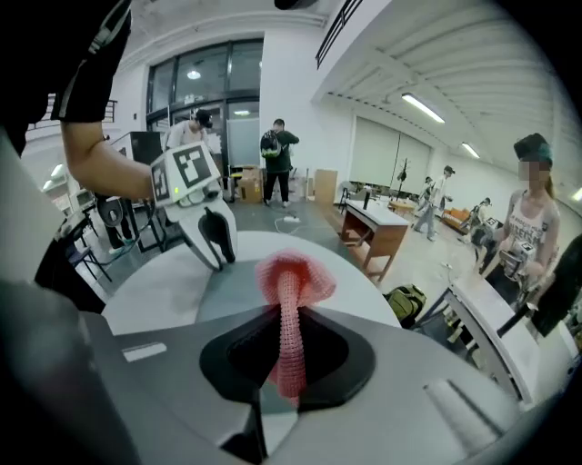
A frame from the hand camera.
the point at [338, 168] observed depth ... 348.0 cm.
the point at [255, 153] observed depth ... 327.4 cm.
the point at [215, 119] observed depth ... 272.7 cm.
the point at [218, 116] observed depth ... 270.3 cm.
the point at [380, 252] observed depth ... 124.3 cm.
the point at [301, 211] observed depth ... 279.1 cm.
